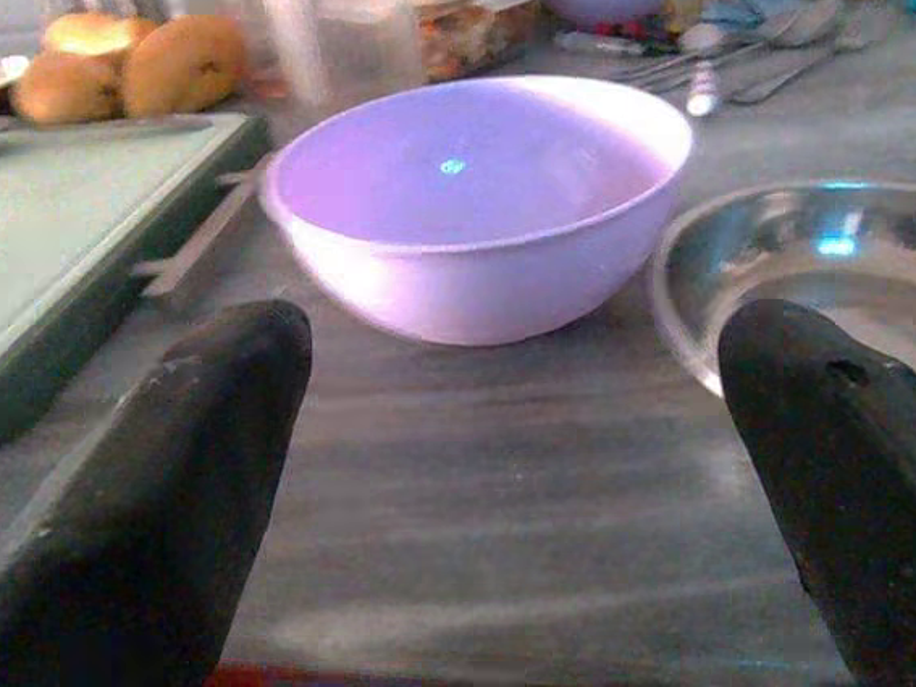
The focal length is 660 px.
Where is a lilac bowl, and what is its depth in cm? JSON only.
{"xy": [467, 210], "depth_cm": 26.5}
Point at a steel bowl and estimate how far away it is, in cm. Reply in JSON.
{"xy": [890, 259], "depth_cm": 22.0}
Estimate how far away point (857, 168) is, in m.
0.305
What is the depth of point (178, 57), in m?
0.465
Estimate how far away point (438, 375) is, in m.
0.217
